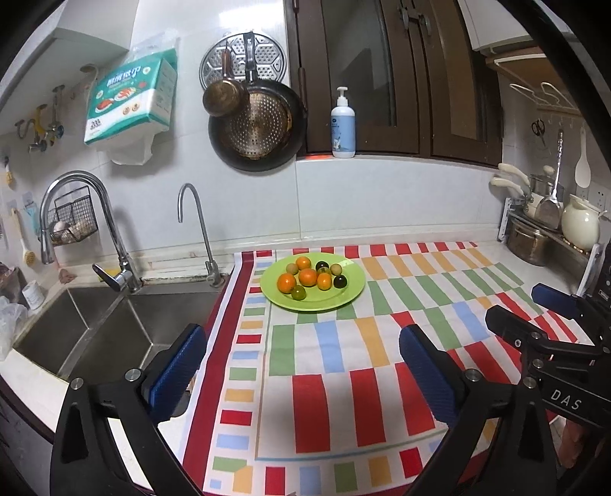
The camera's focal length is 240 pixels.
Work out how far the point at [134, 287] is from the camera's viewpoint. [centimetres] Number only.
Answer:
54.3
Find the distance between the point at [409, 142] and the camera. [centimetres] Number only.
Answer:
57.0
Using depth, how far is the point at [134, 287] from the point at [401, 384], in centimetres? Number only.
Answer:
68.1
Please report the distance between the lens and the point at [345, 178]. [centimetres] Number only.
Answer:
55.4
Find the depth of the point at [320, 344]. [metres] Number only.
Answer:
0.351
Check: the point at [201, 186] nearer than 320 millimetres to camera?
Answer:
no
